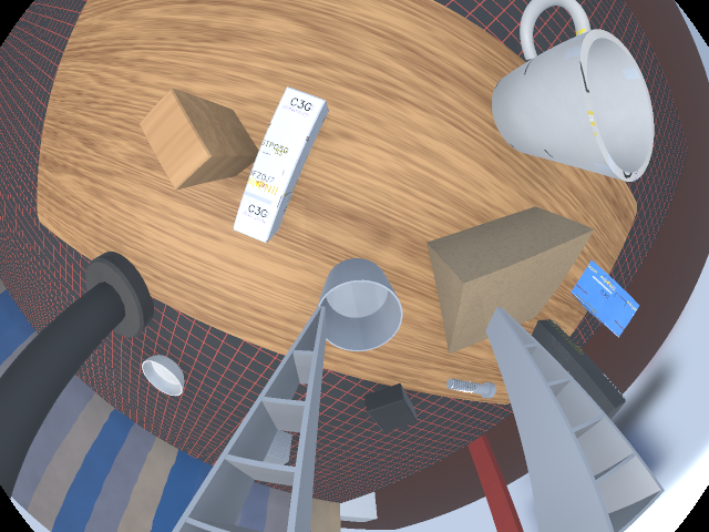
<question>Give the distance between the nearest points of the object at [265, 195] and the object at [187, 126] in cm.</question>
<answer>About 0.6 cm</answer>
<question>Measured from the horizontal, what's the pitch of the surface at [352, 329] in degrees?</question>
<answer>About 85 degrees</answer>
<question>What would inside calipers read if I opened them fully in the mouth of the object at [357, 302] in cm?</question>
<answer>About 5.1 cm</answer>
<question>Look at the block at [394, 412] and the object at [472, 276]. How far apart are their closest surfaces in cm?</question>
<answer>About 5.6 cm</answer>
